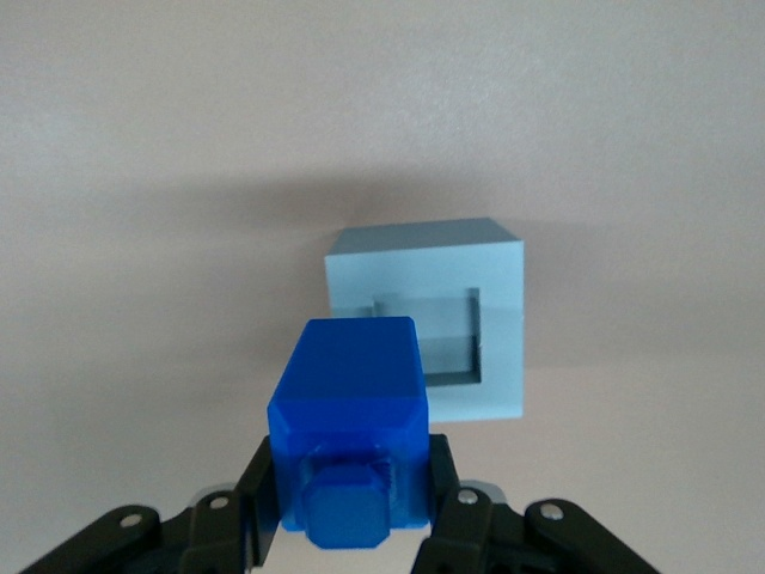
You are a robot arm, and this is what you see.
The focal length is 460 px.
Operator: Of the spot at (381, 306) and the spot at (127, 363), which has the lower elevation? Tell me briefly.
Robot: Of the spot at (381, 306) and the spot at (127, 363), the spot at (127, 363) is lower.
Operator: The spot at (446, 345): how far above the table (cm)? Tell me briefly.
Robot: The spot at (446, 345) is 7.1 centimetres above the table.
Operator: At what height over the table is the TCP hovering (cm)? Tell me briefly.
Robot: The tool tip's height over the table is 15.0 centimetres.
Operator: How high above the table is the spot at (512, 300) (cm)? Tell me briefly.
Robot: The spot at (512, 300) is 8.0 centimetres above the table.
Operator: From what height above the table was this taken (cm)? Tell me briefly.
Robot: The camera is 28.5 centimetres above the table.
